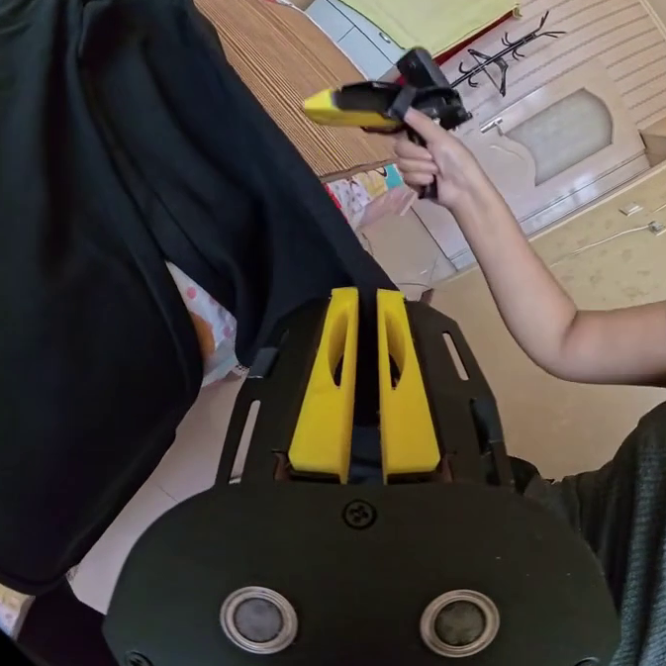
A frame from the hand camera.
| camera range to the spot at (584, 181) | 1322mm |
| the spot at (342, 169) depth | 400mm |
| the spot at (342, 169) to the spot at (407, 450) straight line | 442mm |
| the spot at (601, 280) or the spot at (588, 232) farther away | the spot at (588, 232) |
| distance camera to the spot at (598, 122) | 984mm |
| less depth (the spot at (367, 48) vs the spot at (407, 450)) | the spot at (407, 450) |
| straight-line distance the spot at (601, 280) to the spot at (598, 122) | 1593mm |
| line length the spot at (588, 232) to the spot at (367, 48) | 1650mm |
